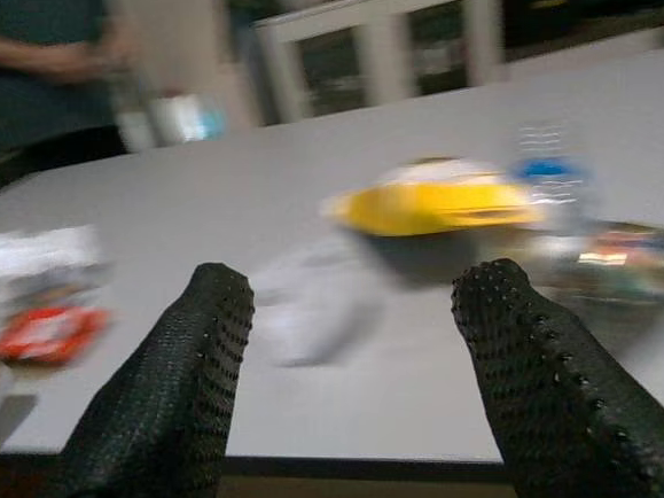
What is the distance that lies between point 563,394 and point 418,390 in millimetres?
170

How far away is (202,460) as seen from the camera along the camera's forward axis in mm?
66

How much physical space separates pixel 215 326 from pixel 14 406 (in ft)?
0.946

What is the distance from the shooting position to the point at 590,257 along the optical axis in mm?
245

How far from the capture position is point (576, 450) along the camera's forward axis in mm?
62

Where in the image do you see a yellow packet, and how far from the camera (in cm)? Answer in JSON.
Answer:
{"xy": [431, 203], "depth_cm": 27.2}

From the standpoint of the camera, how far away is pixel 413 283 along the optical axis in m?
0.295

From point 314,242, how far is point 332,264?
0.135 ft

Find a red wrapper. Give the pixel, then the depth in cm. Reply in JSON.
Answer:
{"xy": [41, 331], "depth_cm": 33.2}

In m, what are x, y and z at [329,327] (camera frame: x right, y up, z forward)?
(-0.002, -0.046, 0.273)

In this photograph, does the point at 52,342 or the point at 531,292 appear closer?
the point at 531,292

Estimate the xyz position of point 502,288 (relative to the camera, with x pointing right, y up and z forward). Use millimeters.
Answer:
(32, -7, 88)

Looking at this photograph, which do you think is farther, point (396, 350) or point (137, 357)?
point (396, 350)

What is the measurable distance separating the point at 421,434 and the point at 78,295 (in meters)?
0.323

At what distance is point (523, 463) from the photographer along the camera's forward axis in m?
0.075

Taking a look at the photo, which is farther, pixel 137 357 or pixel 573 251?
pixel 573 251

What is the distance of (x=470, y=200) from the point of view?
276 mm

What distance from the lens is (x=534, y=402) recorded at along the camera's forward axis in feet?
0.234

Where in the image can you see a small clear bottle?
(546,171)

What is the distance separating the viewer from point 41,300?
14.94 inches
